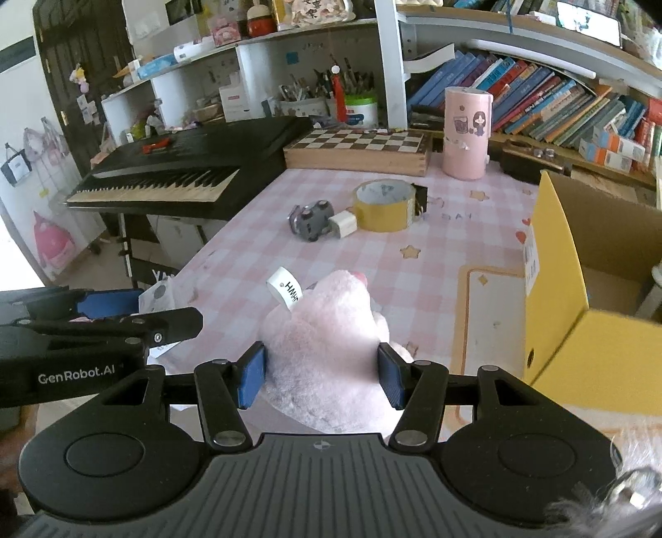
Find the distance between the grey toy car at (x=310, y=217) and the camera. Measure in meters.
Roughly 0.398 m.
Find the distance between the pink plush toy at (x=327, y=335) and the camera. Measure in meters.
Roughly 0.124 m.
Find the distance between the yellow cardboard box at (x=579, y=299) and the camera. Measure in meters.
Roughly 0.145 m.
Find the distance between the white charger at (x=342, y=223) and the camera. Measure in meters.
Roughly 0.401 m.
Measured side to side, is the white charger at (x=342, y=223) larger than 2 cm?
Yes.
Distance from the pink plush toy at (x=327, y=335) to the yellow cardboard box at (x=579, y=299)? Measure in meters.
Roughly 0.165 m.
